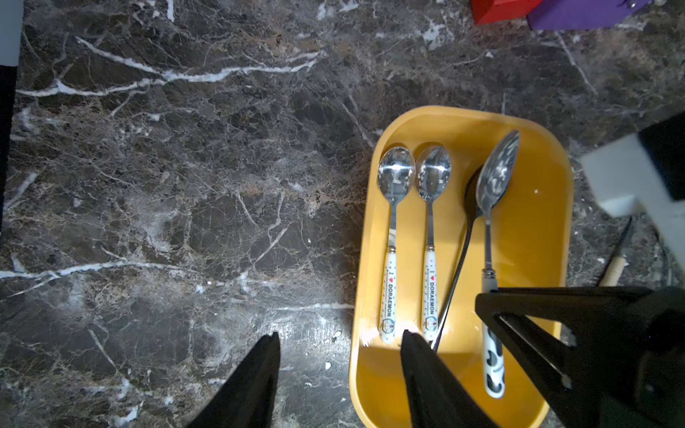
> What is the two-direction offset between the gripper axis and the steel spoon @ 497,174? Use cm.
right by 12.9 cm / up by 2.4 cm
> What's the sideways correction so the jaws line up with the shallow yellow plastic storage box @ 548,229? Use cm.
right by 17.8 cm
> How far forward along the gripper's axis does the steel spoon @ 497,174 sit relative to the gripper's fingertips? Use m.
0.121 m
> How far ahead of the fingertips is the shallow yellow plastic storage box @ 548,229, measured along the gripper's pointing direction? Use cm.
11.0 cm
